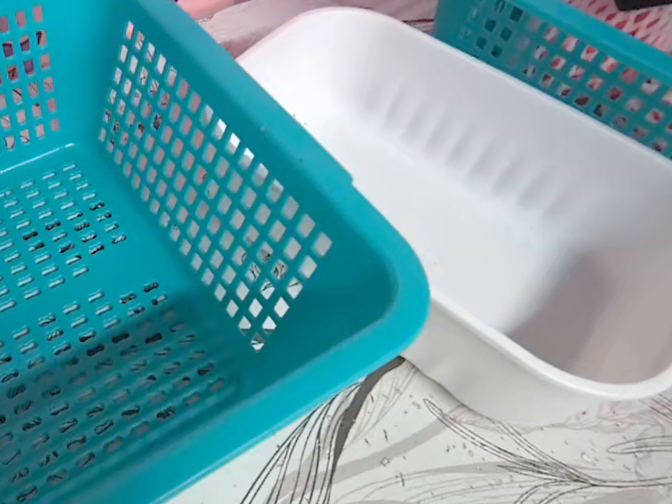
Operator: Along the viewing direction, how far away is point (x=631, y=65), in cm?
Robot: 37.7
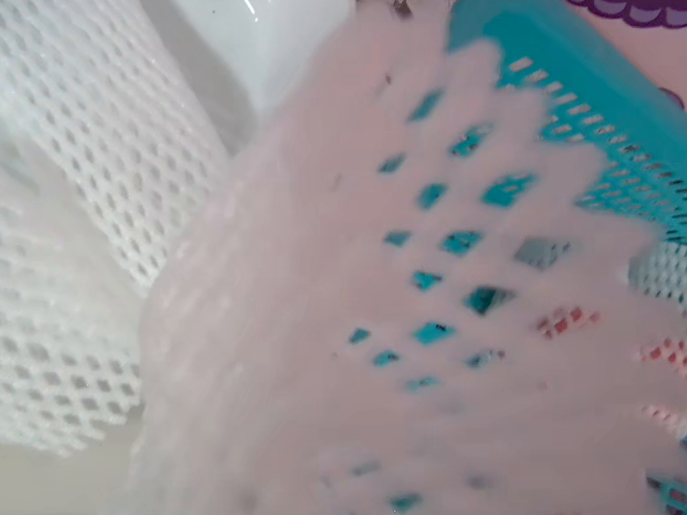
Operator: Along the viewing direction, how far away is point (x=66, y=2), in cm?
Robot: 14.6
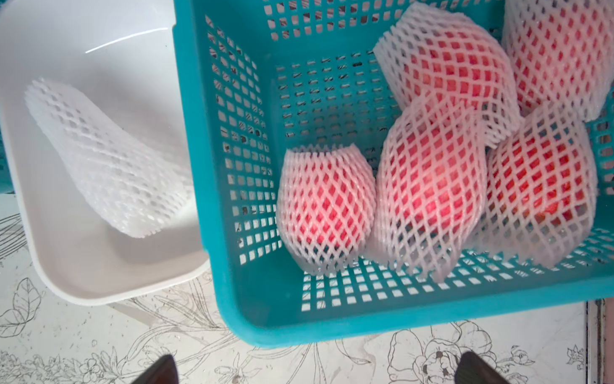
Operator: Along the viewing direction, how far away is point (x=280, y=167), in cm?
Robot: 28.4
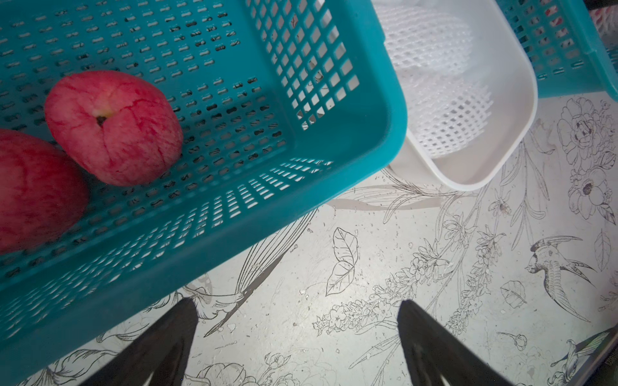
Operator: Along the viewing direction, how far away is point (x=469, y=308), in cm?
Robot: 26.4
